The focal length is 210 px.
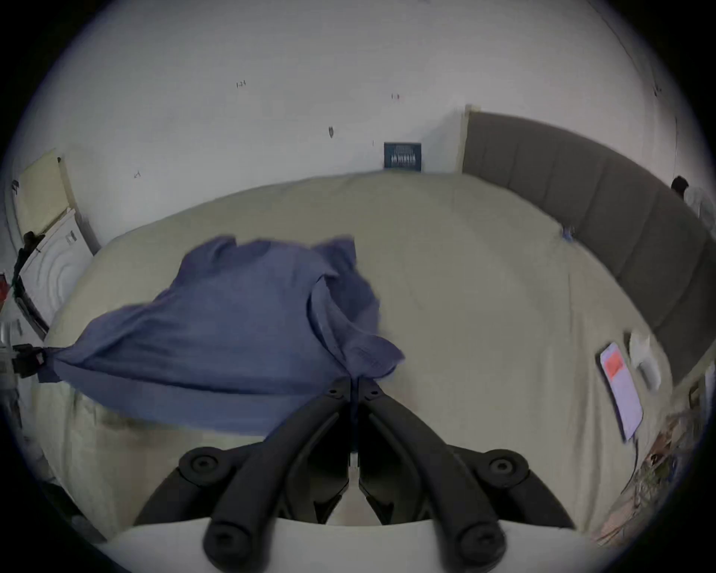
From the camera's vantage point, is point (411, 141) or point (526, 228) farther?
point (411, 141)

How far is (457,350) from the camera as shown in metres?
0.208

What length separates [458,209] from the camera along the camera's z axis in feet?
1.484

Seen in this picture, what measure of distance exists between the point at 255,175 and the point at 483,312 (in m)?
0.940

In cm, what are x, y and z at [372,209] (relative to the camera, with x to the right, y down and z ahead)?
(3.5, -18.2, 47.5)

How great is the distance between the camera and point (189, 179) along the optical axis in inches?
26.35

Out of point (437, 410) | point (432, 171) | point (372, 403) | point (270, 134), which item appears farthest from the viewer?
point (432, 171)

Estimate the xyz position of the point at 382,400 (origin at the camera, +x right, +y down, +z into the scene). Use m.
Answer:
(0.011, 0.049, 0.084)

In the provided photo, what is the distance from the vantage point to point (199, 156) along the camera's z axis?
0.621 metres

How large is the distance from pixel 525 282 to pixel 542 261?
93mm

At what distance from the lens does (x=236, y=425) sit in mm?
136

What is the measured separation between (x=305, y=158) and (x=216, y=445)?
0.934m

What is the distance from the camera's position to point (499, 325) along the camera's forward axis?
222mm

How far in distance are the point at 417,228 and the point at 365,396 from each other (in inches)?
14.39

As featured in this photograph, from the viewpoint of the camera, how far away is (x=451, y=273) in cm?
29.4

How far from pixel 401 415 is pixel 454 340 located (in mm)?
171

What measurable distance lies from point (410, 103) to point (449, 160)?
0.340m

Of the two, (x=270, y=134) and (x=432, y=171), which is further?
(x=432, y=171)

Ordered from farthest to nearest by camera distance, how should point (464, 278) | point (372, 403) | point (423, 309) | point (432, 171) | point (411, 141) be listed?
point (432, 171), point (411, 141), point (464, 278), point (423, 309), point (372, 403)

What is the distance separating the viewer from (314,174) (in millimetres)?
816

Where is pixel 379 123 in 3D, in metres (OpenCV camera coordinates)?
(0.088, -0.680, 0.707)

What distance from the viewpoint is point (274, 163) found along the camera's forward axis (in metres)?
0.746
